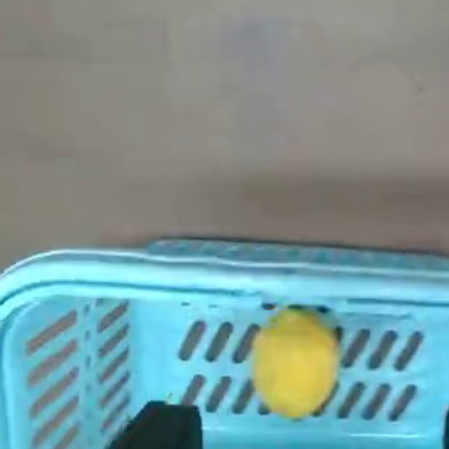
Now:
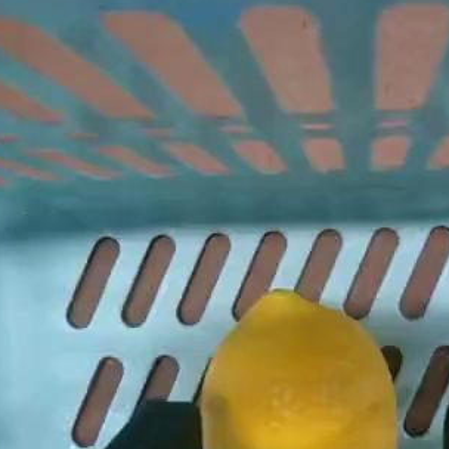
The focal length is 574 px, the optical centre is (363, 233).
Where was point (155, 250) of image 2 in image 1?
[223, 328]
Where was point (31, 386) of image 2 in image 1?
[158, 387]
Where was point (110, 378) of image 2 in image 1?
[197, 386]
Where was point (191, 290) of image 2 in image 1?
[241, 347]
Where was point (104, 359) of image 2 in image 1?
[196, 375]
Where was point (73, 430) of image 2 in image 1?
[178, 409]
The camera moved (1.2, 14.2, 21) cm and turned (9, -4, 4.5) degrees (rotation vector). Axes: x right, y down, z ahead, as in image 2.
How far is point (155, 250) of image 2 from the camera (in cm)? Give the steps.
Same point in image 1: (223, 328)
Lens distortion: small
With the camera's turn undone = (223, 328) rotated by (-9, 4, -4.5) degrees = (272, 431)
Shift in y = 431 - 250 = 181 px
Pixels from centre = 431 - 233 = 198 px
Depth = (focal length × move down - pixels from centre × move ahead) / shift = (574 × 14.2 - 198 × 21) / 181 = (8150.8 - 4158) / 181 = 3992.8 / 181 = 22.1 cm
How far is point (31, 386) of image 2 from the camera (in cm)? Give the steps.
Same point in image 1: (158, 387)
Lens distortion: small
With the camera's turn undone = (158, 387) rotated by (-9, 4, -4.5) degrees = (208, 499)
Shift in x = 208 - 31 = 177 px
Pixels from centre = 208 - 363 = -155 px
Depth = (focal length × move right - pixels from centre × move ahead) / shift = (574 × 1.2 - (-155) × 21) / 177 = (688.8 - (-3255)) / 177 = 3943.8 / 177 = 22.3 cm
